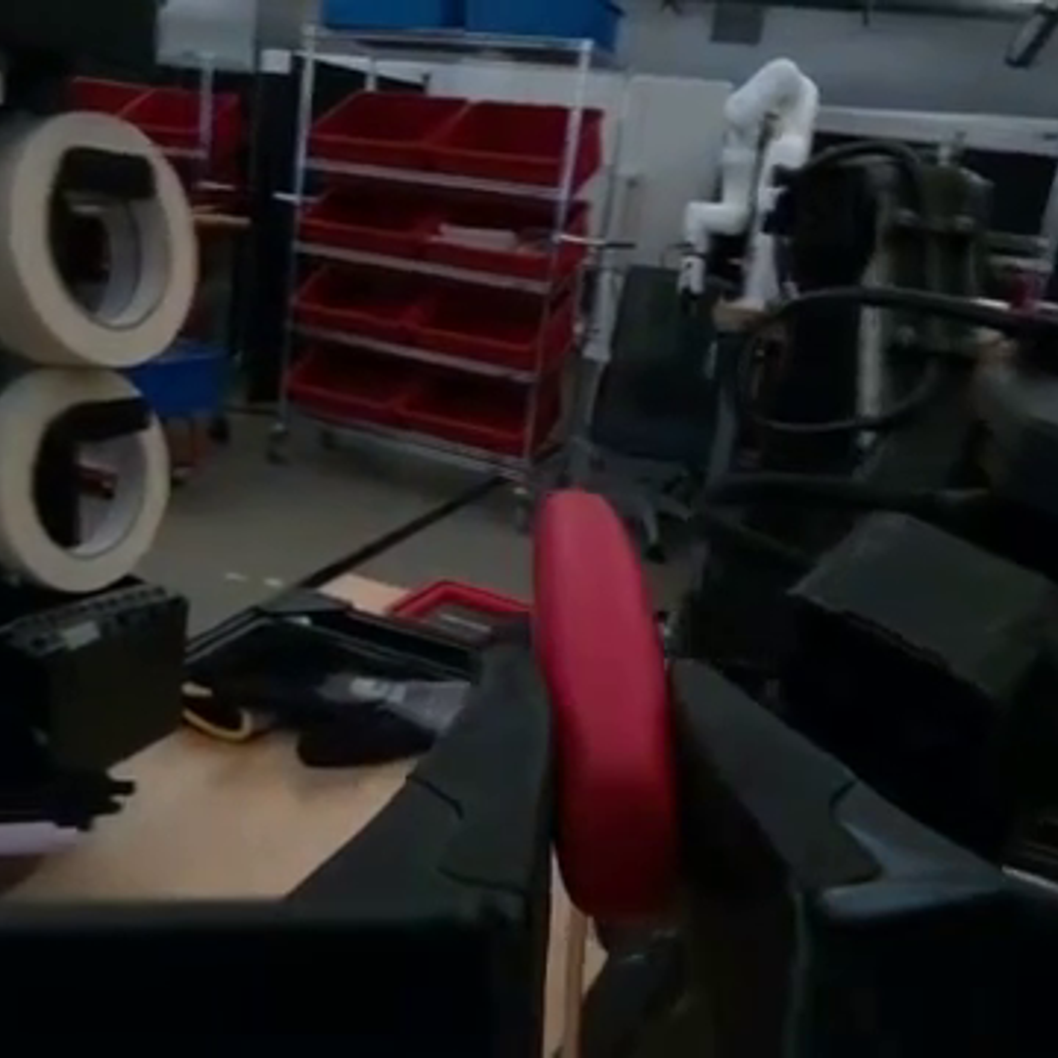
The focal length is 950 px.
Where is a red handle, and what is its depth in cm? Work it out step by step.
Pixel: (595, 621)
Endpoints: (553, 710), (664, 698)
Apparent span = √((664 - 553)² + (710 - 698)²) = 112 px
Physical span ≈ 1.1 cm
Distance = focal length × physical span / apparent span = 950 × 1.1 / 112 = 9.3 cm
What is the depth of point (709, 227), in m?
2.52
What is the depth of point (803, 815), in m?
0.07
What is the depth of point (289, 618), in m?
0.77
